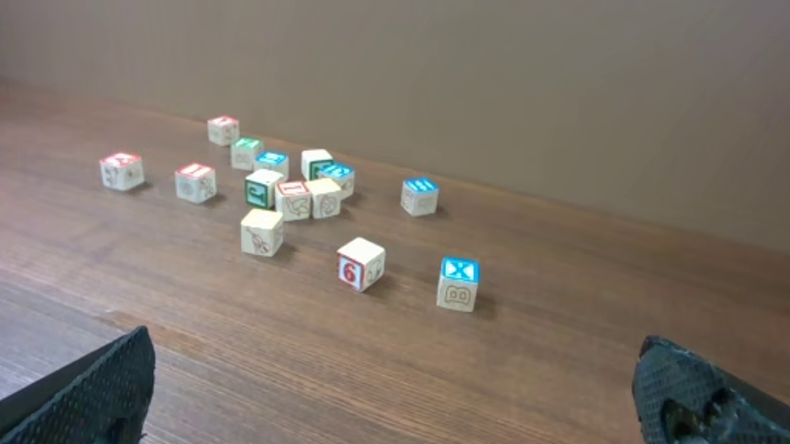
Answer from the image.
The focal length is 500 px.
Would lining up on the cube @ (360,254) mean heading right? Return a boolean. False
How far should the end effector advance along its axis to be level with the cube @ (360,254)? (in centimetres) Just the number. 27.8
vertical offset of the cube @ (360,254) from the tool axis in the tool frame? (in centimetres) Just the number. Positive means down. 15.9
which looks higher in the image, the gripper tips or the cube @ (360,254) The cube @ (360,254)
